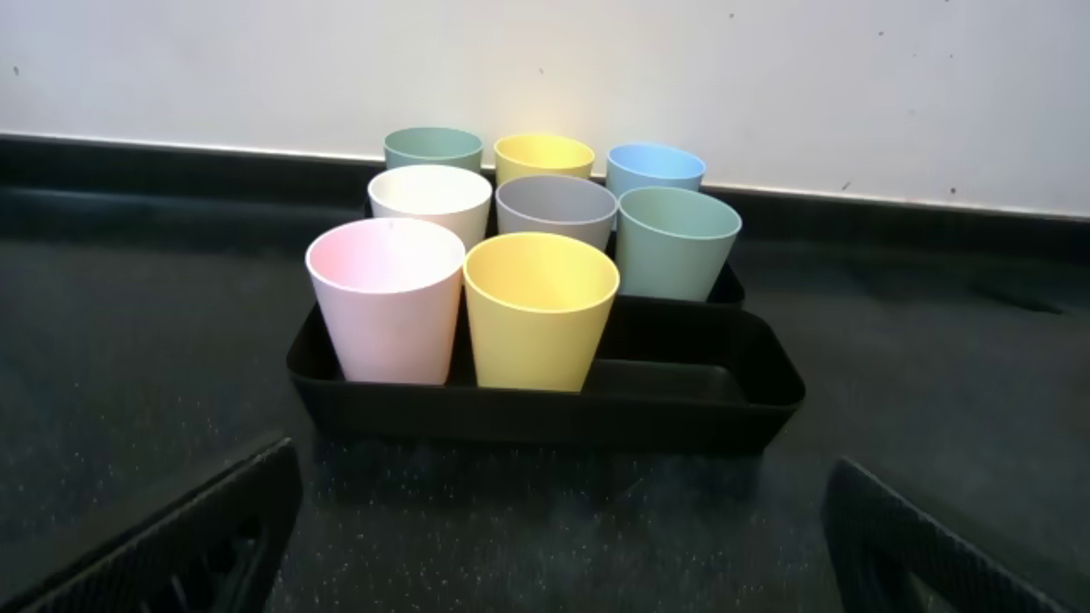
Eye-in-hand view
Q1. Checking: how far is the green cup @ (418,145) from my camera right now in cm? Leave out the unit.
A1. 42.9

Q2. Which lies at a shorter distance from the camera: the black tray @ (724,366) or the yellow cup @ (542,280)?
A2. yellow cup

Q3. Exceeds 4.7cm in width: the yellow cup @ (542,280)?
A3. yes

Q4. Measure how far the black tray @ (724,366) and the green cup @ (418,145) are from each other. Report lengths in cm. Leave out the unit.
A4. 27.9

